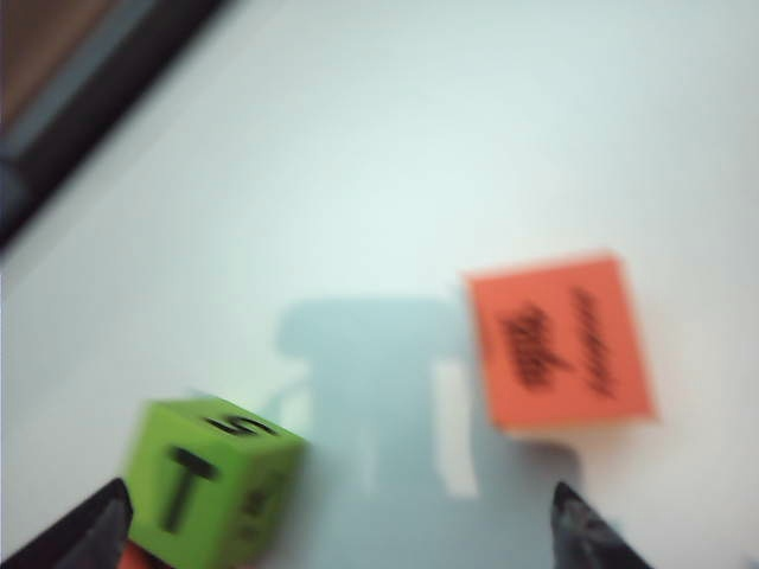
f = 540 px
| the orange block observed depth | 174 mm |
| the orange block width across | 49 mm |
